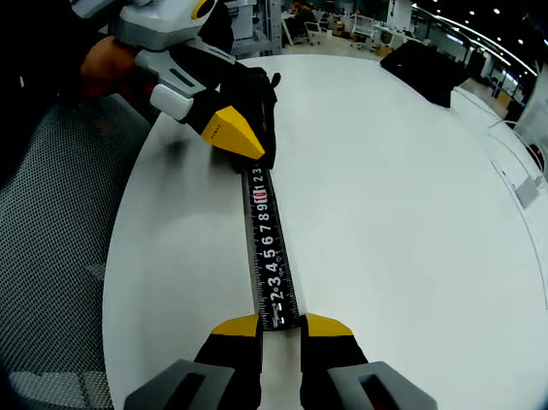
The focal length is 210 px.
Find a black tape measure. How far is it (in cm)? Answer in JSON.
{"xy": [271, 269], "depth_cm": 12.0}
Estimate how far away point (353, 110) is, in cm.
26.0
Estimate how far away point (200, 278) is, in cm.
14.4
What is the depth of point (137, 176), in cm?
20.8
